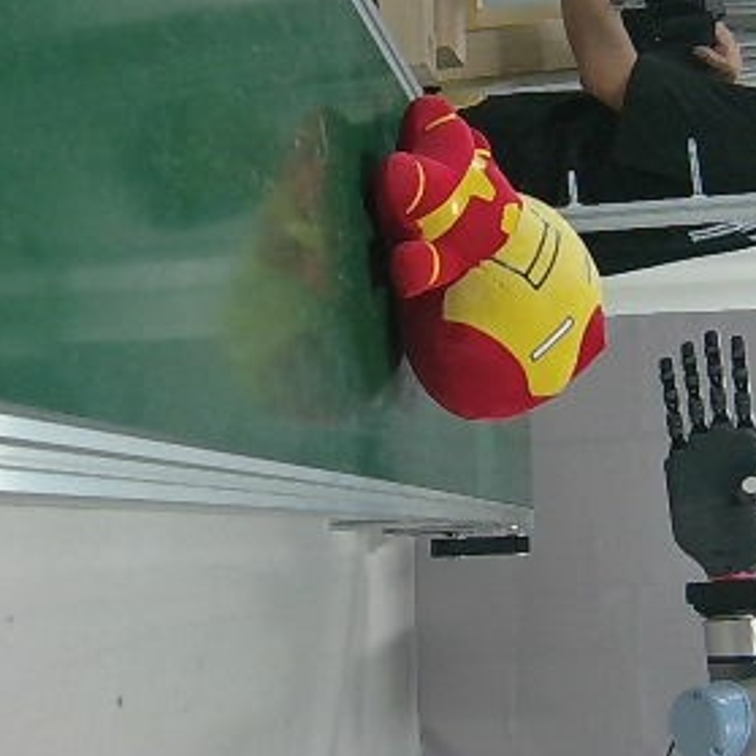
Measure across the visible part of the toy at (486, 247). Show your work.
True span ≈ 11.0 cm
Opposite edges: (401, 330), (535, 200)
Span in pixels = √((535 - 401)² + (330 - 200)²) = 187 px
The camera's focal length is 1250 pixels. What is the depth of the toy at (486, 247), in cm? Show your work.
Depth = focal length · true span / span in pixels = 1250 · 11.0 / 187 = 73.5 cm
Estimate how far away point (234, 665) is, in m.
1.006
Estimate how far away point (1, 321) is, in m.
0.283
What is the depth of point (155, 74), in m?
0.381
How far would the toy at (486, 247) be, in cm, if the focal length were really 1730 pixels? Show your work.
Depth = focal length · true span / span in pixels = 1730 · 11.0 / 187 = 101.8 cm
